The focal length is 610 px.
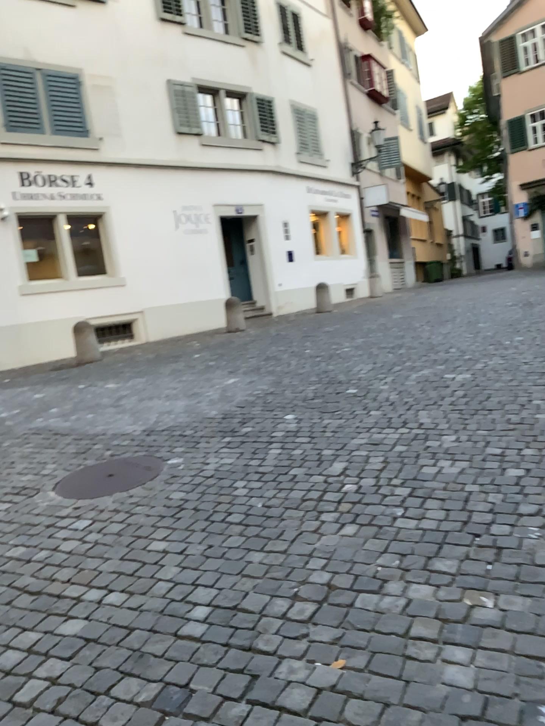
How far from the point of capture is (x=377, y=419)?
449 cm

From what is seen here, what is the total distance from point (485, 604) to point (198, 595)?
1.12 meters

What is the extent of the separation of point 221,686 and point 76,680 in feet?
1.77

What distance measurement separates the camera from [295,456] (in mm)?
4016

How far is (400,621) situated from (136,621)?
1025 millimetres

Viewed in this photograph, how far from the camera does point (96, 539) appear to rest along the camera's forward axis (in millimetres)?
3191

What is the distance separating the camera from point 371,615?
7.19 feet

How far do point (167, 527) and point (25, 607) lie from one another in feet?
2.59

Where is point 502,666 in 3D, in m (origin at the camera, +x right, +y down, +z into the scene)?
(0.70, 0.94, 1.84)

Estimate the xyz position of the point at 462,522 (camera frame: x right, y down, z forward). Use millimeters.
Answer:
(868, 757, 2760)

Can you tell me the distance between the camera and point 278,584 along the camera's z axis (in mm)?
2496

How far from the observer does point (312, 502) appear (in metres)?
3.26

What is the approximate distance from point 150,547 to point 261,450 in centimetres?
138

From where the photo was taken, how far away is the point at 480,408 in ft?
14.2

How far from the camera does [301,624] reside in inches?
86.9

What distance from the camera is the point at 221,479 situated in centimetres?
381

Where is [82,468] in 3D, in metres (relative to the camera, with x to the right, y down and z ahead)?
(-1.37, 0.82, 4.40)
